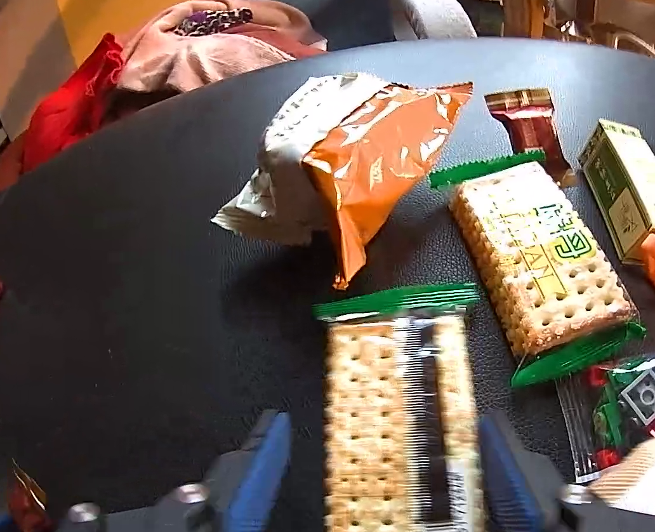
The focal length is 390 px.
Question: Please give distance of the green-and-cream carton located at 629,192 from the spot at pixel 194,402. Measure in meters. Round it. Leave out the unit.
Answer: 0.22

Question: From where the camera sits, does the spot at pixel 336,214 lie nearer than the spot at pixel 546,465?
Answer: no

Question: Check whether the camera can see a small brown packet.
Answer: yes

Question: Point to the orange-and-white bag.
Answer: 363,166

